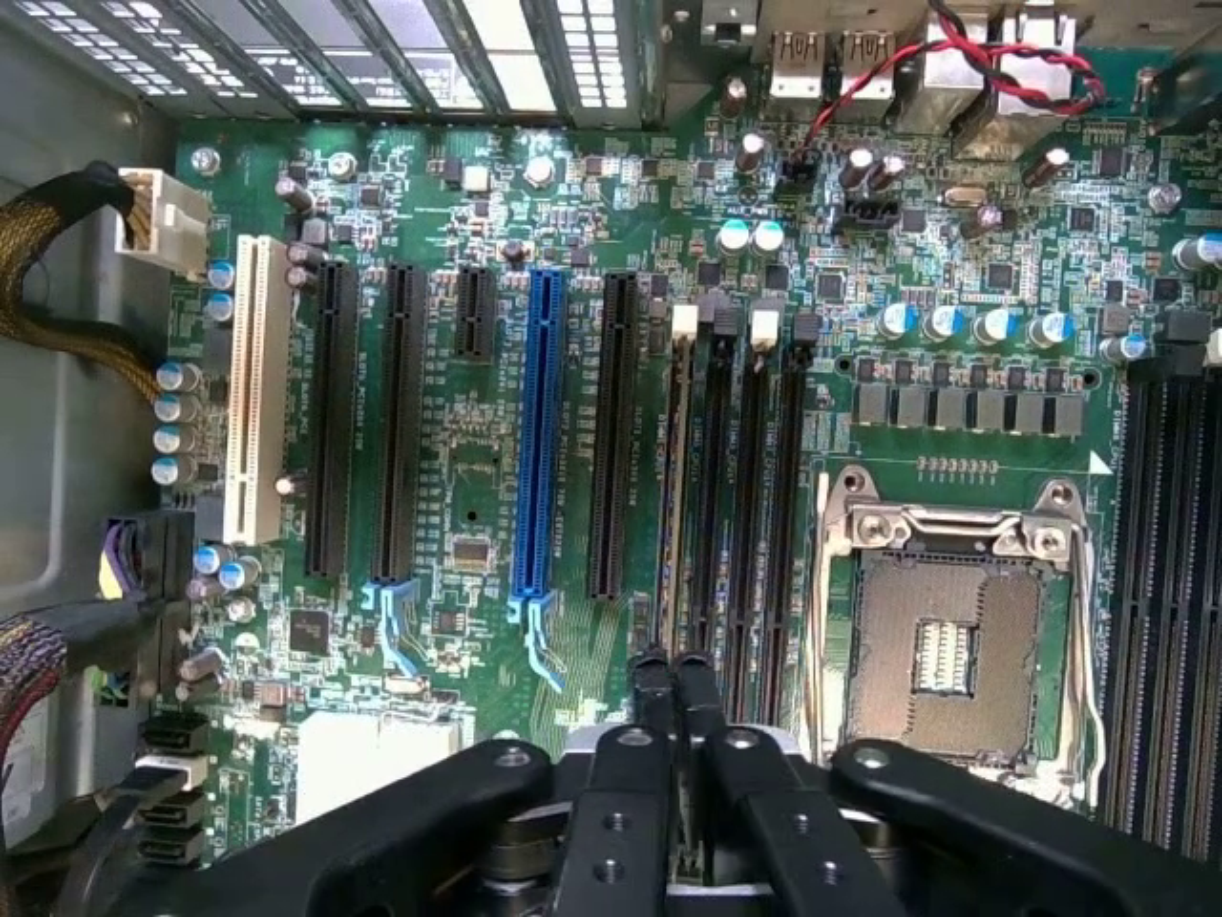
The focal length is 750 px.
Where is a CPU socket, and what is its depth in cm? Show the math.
Position in the image: (946, 640)
Endpoints: (809, 625), (1091, 641)
Span in the image = sqrt((1091 - 809)**2 + (641 - 625)**2) = 282 px
True span ~ 7.7 cm
Depth = focal length * true span / span in the image = 750 * 7.7 / 282 = 20.5 cm
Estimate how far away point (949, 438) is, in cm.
20.7
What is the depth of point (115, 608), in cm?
16.6
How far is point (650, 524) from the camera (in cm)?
21.4
